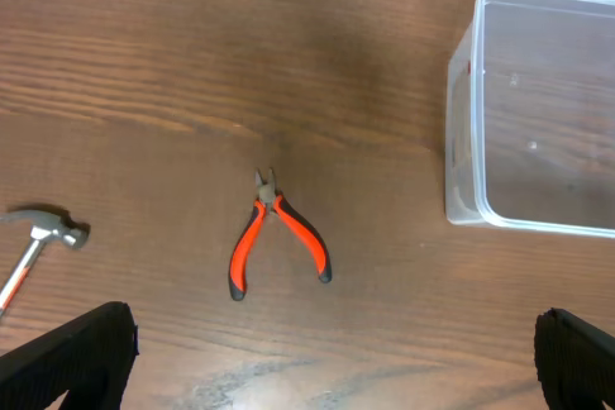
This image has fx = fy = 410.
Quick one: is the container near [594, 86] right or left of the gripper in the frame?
right
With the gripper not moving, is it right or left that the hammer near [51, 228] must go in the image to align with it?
right
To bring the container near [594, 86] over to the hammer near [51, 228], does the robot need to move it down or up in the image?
down
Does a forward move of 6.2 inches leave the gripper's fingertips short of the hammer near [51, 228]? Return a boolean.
true
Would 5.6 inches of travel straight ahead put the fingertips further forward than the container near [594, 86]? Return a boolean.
false
